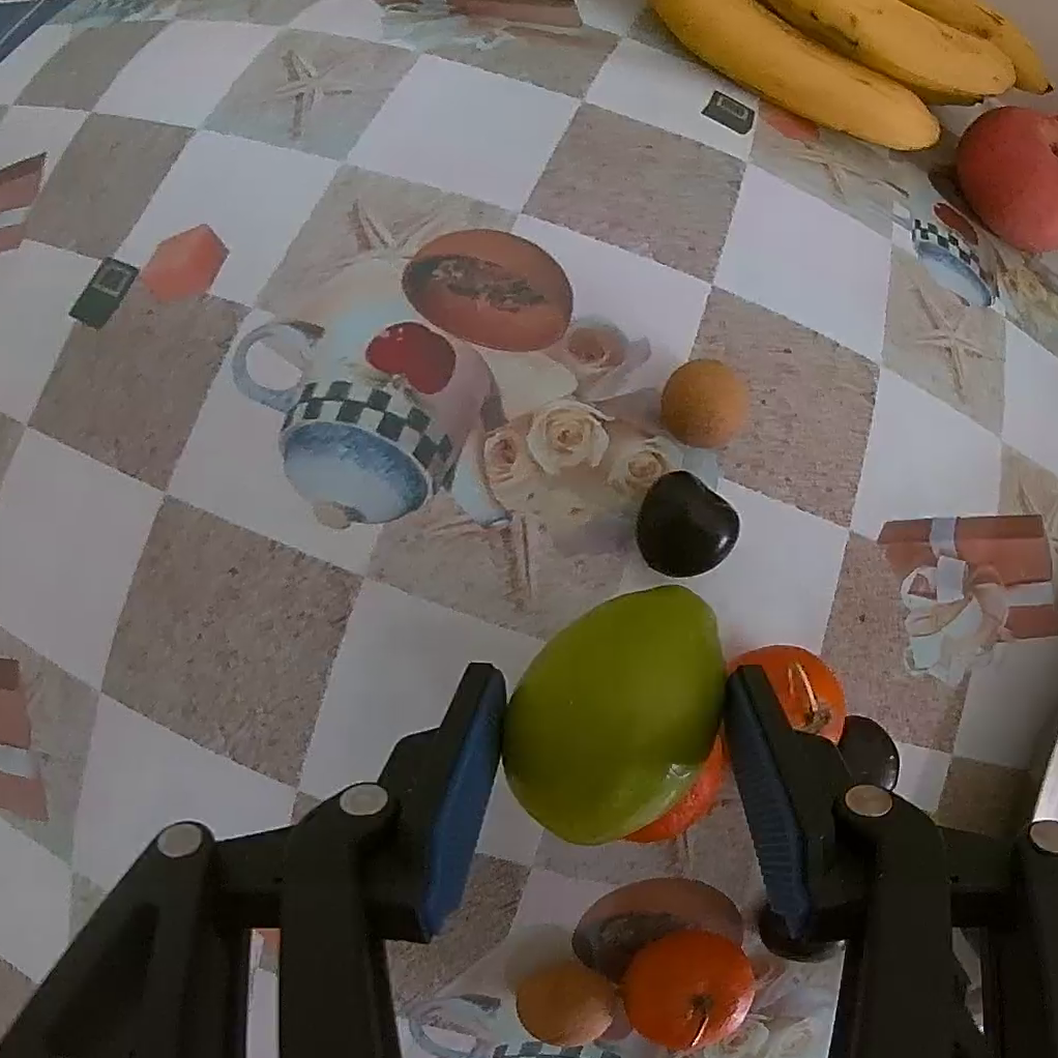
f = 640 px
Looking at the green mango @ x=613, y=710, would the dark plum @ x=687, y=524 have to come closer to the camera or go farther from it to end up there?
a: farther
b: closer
b
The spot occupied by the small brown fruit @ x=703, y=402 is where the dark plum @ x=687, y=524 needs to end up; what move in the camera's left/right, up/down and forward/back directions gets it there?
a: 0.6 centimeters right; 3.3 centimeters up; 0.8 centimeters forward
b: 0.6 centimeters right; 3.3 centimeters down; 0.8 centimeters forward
a
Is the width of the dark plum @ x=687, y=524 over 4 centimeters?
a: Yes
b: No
b
